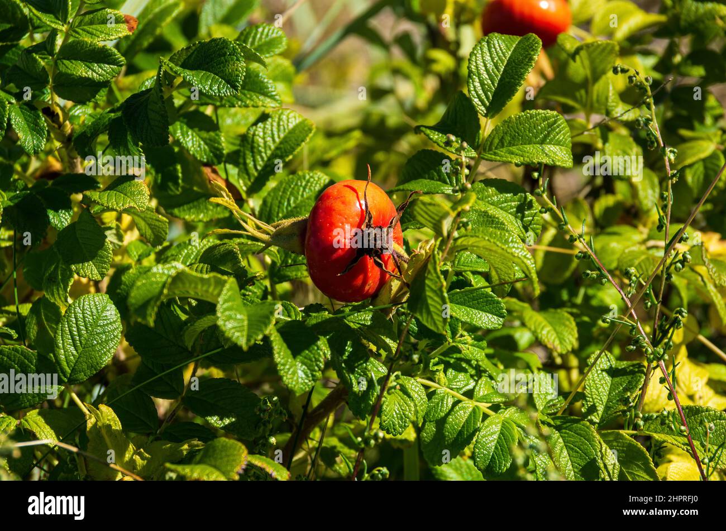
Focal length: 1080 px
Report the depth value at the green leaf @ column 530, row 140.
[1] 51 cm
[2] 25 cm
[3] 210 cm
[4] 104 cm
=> 2
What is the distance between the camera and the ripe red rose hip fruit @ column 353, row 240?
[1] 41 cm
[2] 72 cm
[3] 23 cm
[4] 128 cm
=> 3
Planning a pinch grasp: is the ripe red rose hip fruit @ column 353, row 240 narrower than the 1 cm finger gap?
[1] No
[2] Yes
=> 1
